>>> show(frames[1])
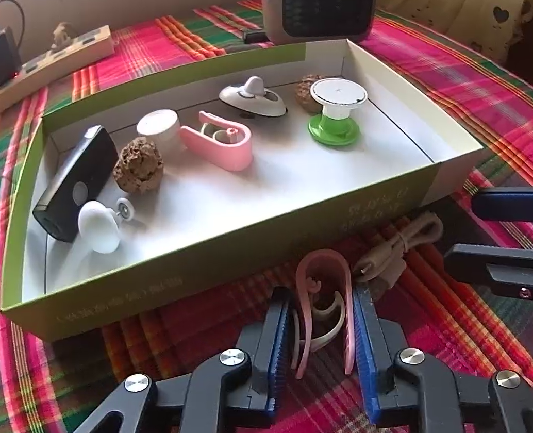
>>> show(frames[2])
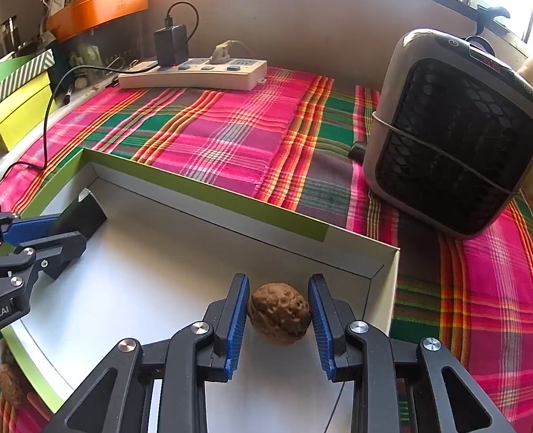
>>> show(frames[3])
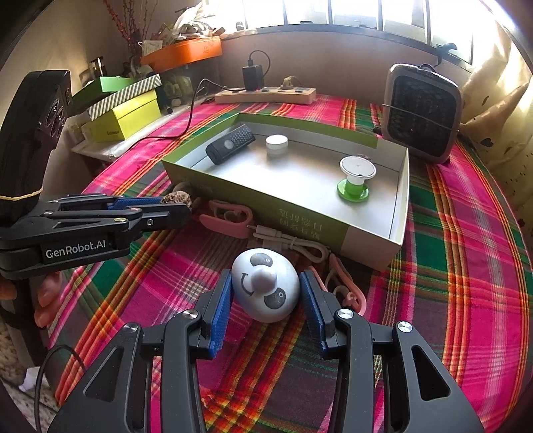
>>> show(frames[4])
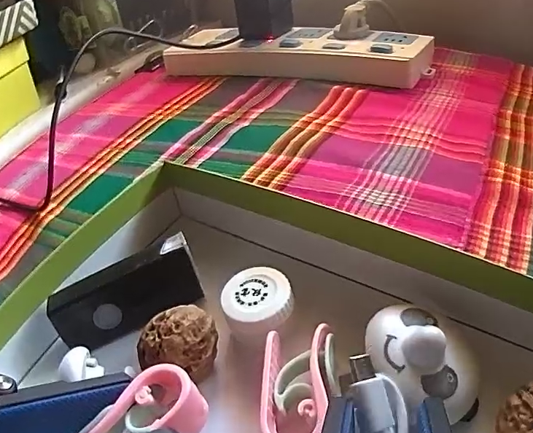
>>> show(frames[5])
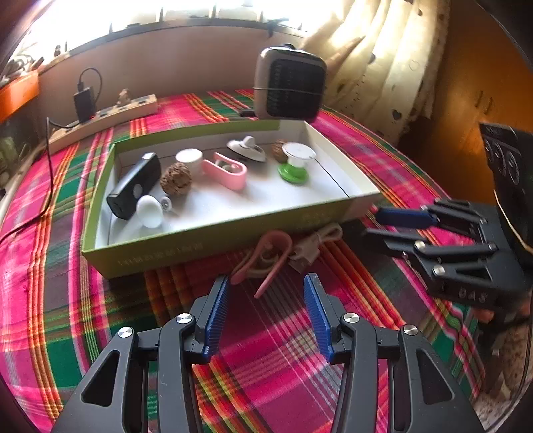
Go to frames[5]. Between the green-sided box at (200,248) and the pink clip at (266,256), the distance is 47 millimetres.
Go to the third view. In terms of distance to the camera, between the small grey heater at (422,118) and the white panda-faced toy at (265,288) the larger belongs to the small grey heater.
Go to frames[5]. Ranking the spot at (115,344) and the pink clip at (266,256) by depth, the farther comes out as the pink clip at (266,256).
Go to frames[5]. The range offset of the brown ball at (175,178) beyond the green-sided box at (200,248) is 26 millimetres.
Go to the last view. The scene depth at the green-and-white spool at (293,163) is 199 millimetres.
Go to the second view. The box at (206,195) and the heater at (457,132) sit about 150 millimetres from each other.
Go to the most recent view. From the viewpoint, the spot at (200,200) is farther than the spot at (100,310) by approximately 76 millimetres.
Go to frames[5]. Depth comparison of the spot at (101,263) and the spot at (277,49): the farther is the spot at (277,49).
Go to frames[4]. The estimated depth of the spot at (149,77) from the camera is 460 millimetres.
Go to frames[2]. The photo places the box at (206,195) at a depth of 136 millimetres.
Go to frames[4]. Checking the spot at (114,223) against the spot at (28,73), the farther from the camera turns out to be the spot at (28,73).
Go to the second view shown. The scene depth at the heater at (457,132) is 102 millimetres.
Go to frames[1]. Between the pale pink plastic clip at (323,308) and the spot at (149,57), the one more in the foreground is the pale pink plastic clip at (323,308).
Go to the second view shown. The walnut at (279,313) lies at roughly 98 millimetres from the camera.
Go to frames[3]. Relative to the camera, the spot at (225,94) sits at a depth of 444 millimetres.
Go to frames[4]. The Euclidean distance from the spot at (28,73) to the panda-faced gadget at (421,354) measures 523 millimetres.
